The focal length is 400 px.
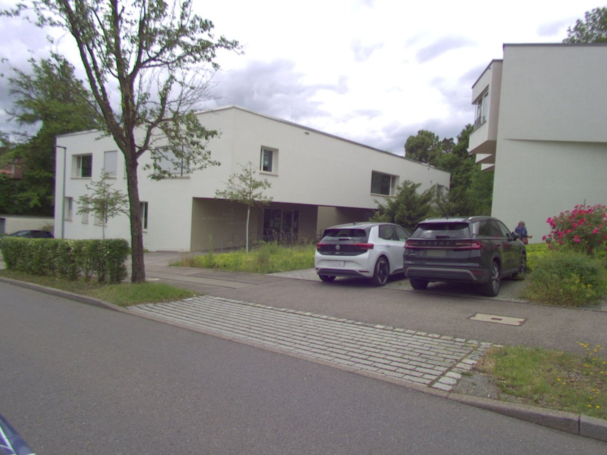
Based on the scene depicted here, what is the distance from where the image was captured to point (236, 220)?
25.3 metres

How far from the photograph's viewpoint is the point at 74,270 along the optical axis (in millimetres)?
10929

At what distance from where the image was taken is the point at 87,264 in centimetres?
1009

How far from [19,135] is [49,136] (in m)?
5.29

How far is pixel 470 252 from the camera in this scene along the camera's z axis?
7751 mm

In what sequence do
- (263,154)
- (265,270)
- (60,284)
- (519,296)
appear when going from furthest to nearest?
(263,154)
(265,270)
(60,284)
(519,296)

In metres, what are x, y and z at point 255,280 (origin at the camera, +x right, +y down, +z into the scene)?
(-1.36, 1.48, 11.47)

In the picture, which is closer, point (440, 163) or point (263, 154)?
point (263, 154)

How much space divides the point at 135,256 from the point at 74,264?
323 cm

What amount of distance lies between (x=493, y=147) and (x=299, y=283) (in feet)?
47.0

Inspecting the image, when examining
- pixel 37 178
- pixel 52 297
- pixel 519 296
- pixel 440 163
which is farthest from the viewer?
pixel 440 163

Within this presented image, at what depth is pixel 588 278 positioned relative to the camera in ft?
24.5

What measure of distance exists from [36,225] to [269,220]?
71.8ft

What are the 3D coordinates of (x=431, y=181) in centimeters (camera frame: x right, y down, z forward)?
(1315, -457, 4051)

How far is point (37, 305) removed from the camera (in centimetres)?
834

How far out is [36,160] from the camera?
4233 centimetres

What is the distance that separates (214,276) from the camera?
41.7 feet

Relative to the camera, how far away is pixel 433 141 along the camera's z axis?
205 ft

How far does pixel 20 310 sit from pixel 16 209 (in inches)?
1603

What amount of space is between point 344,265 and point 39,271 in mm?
9535

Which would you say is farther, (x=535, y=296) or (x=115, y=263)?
(x=115, y=263)

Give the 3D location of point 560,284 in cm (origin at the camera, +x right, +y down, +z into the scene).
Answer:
(486, 106, 746)

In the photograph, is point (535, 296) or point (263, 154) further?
point (263, 154)
